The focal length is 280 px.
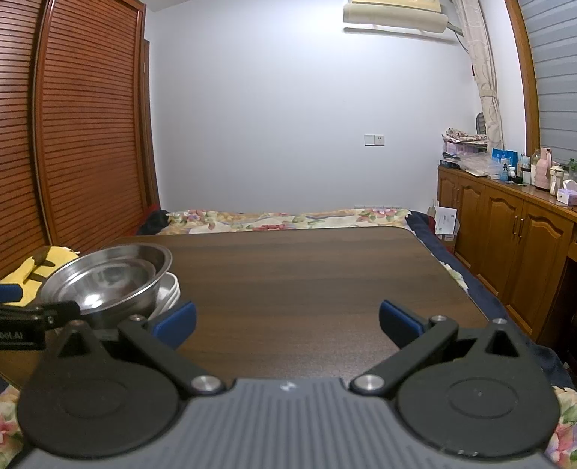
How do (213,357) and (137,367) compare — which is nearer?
(137,367)

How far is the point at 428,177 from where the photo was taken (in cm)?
220.2

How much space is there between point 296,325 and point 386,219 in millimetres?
1298

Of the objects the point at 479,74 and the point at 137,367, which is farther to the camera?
the point at 479,74

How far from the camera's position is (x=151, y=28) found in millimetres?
1932

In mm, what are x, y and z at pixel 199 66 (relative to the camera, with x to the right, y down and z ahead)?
(-787, -1494, 2055)

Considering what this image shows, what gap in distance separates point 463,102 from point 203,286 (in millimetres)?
2609

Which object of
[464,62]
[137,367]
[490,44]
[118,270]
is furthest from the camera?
[464,62]

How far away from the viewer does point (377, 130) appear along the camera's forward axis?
6.996ft

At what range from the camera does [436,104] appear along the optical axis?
1983mm

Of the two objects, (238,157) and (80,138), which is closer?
(80,138)

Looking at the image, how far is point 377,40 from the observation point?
6.117ft

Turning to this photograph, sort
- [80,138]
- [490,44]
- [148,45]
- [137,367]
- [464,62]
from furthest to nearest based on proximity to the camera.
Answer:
[148,45] → [464,62] → [490,44] → [80,138] → [137,367]

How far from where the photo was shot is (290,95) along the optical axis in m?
2.103

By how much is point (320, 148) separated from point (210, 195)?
3.458 feet

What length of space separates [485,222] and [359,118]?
129.5 centimetres

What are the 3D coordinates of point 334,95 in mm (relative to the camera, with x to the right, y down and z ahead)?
(379, -1142, 2074)

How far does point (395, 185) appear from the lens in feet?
7.428

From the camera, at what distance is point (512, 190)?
1133mm

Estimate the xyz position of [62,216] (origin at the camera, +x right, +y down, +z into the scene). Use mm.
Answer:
(-890, -72, 823)

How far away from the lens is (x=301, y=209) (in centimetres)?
241.1

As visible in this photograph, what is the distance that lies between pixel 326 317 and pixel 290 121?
2137 millimetres

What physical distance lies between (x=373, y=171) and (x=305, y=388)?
93.62 inches
